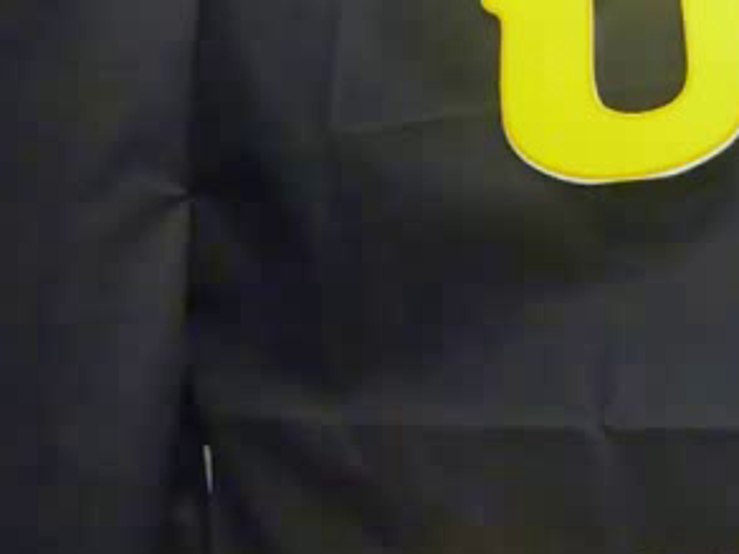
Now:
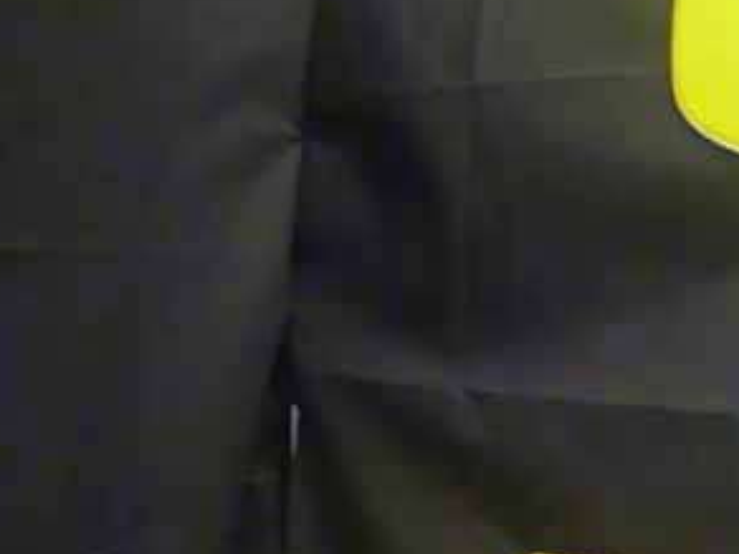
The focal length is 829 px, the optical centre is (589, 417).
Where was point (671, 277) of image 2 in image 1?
[511, 302]
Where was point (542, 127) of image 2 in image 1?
[390, 170]
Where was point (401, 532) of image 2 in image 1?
out of view
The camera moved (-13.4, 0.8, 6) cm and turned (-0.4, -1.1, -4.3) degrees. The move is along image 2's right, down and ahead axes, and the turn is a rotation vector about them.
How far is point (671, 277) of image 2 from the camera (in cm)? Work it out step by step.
In image 1: (511, 302)
Lens distortion: too large to triangulate
Depth ≈ 79.5 cm
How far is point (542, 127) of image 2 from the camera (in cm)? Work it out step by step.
In image 1: (390, 170)
Lens distortion: too large to triangulate
Depth ≈ 82.6 cm
